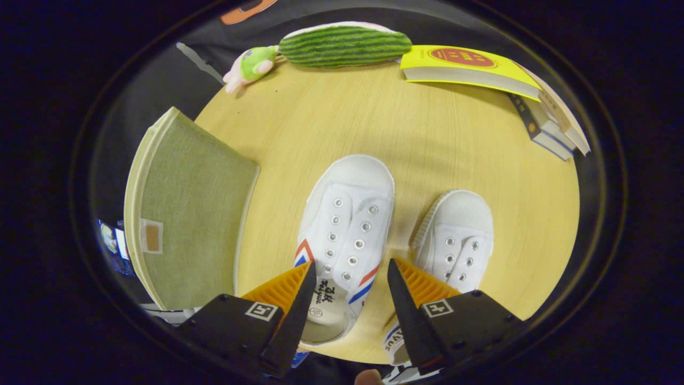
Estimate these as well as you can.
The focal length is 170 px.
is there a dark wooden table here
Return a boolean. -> False
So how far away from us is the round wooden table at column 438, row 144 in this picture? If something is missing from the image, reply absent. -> 8.0 in
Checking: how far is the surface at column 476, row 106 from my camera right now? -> 8.2 in
